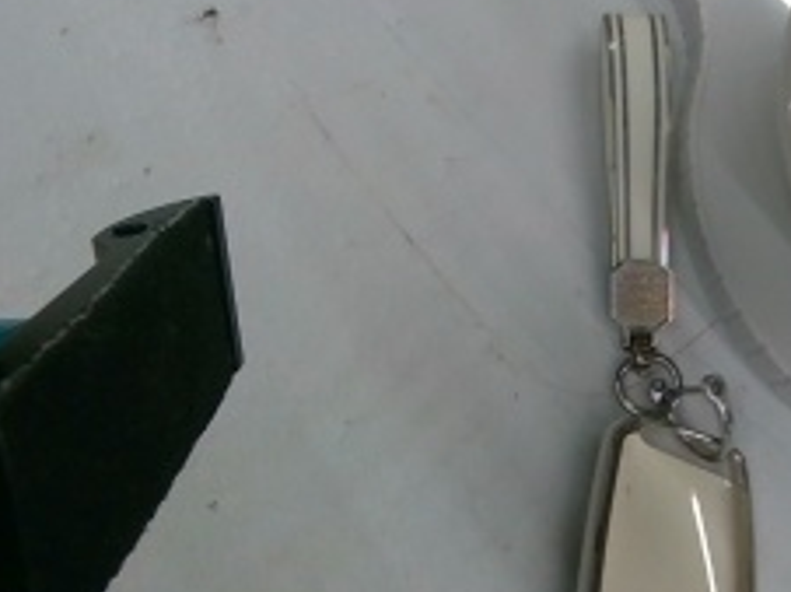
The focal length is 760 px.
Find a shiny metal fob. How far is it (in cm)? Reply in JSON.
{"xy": [670, 537], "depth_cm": 18.2}
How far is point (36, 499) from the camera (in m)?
0.06
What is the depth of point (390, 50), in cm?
22.9
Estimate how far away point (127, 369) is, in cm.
7.2
